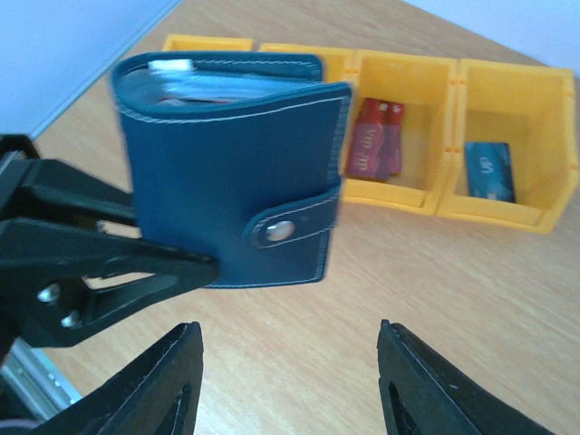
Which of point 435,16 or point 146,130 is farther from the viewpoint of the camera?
point 435,16

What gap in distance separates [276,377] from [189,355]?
33.9cm

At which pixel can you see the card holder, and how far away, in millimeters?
(231,172), 117 millimeters

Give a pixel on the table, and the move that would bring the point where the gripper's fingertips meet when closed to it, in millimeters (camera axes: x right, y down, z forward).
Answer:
(471, 308), offset (203, 70, 296)

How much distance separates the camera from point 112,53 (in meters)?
0.61

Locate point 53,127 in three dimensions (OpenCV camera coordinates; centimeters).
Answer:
(-36.2, -13.5, 54.4)

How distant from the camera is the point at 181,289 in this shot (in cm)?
15.6

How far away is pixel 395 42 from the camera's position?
20.60 inches

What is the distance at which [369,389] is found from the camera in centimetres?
37.6

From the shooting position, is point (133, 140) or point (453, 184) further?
point (453, 184)

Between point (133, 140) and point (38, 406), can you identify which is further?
point (38, 406)

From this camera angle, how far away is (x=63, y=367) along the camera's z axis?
1.378ft

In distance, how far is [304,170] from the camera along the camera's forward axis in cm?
12.2

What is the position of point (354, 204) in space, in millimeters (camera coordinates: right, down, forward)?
(84, -13, 447)

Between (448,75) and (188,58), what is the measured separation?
0.38 m

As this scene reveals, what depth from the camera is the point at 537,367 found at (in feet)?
1.20

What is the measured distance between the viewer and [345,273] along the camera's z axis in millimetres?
419

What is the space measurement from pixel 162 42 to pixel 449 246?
53.1 centimetres

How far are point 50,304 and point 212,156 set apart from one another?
0.09 metres
